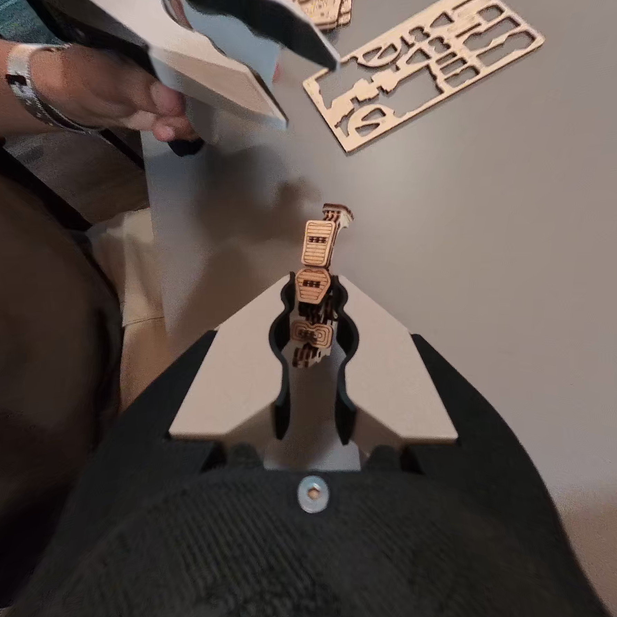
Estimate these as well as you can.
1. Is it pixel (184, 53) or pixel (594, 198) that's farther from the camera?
Of pixel (184, 53) and pixel (594, 198), the one with the larger depth is pixel (594, 198).
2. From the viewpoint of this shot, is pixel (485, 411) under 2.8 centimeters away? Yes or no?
no
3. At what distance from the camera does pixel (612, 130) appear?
Pixel (612, 130) lies at roughly 17.5 centimeters from the camera.
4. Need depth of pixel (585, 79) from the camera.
Pixel (585, 79) has a depth from the camera of 18.7 centimeters.
